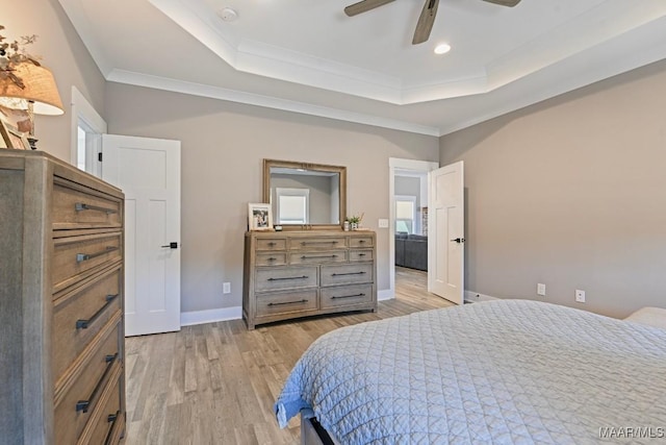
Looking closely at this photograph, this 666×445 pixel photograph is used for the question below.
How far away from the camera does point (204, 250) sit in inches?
134

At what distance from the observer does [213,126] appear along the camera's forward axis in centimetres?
347

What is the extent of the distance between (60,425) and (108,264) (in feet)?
2.06

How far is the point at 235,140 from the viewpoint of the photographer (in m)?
3.56

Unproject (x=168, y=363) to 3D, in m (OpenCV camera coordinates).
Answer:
(-1.31, 1.12, 2.46)

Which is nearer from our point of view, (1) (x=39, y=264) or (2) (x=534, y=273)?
(1) (x=39, y=264)

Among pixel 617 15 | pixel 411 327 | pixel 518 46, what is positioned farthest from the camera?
pixel 518 46

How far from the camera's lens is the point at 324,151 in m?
4.05

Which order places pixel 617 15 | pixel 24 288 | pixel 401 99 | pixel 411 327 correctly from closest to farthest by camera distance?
pixel 24 288 → pixel 411 327 → pixel 617 15 → pixel 401 99

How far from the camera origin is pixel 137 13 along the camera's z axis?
7.30 ft

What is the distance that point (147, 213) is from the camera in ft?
10.1

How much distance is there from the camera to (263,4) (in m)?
2.45

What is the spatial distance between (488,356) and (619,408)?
335 mm

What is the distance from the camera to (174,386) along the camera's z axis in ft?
6.98

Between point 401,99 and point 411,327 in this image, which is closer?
point 411,327

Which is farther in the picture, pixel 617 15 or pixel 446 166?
pixel 446 166

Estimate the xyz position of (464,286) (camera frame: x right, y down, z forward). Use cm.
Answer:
(187, 90, 440)

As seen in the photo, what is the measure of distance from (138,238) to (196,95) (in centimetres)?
163

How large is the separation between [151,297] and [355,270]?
218 cm

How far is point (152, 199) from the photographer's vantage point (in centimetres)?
308

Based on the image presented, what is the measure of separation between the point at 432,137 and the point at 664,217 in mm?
2903

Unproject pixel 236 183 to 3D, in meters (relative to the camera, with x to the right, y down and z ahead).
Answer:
(-1.11, -0.44, 3.57)

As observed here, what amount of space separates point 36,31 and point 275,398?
254cm
